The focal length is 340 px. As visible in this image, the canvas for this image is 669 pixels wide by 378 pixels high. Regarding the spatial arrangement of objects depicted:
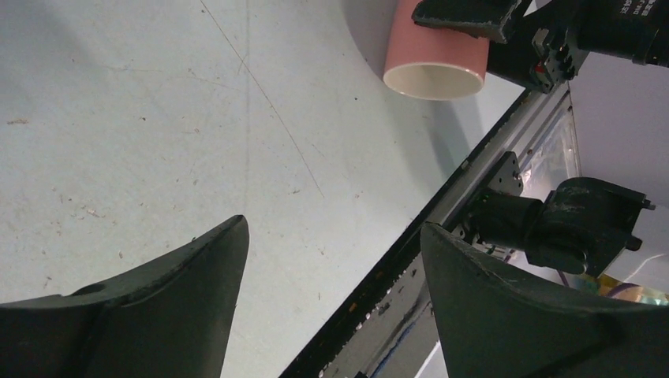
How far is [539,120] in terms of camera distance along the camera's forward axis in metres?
0.506

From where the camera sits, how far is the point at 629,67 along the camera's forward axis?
19.16 inches

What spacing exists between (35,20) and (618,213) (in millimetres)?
435

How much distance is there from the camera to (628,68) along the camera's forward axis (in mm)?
489

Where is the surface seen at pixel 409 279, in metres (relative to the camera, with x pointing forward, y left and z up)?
(0.360, -0.077, -0.095)

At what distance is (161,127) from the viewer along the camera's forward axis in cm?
20.3

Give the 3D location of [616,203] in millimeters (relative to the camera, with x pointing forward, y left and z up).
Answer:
(306, -256, -12)

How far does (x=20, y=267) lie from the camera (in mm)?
171

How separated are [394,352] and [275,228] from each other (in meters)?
0.203

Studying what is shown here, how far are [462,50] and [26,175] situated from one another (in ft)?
0.903

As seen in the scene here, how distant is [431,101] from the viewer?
353mm

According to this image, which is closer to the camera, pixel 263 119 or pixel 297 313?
pixel 263 119

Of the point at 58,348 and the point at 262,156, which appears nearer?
the point at 58,348

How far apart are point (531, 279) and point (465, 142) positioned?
0.338 meters

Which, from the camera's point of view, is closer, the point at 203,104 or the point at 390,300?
the point at 203,104

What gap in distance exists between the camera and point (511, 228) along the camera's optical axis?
0.369m

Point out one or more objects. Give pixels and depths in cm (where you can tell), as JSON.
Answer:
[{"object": "black rail", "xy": [442, 221]}, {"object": "pink cup", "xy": [435, 55], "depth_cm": 24.5}]

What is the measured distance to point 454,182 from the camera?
15.72 inches
